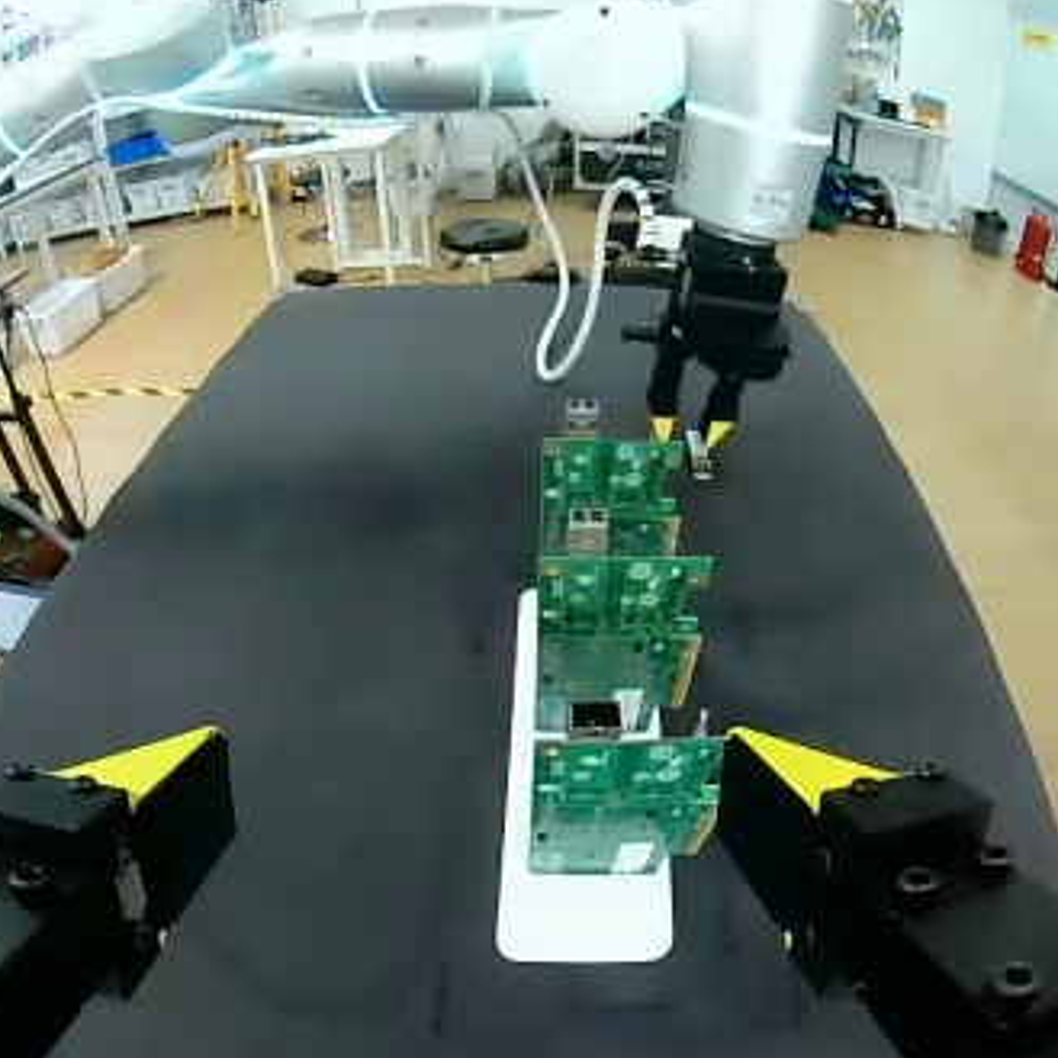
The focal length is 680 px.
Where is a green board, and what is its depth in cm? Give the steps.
Position in the image: (583, 590)
Edges: (538, 596), (683, 596)
Apparent size = 683 - 538 = 145 px
True size ~ 5.6 cm
Depth = focal length * true size / apparent size = 680 * 5.6 / 145 = 26.3 cm
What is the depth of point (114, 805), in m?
0.069
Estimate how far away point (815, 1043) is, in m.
0.203
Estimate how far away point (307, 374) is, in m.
0.660
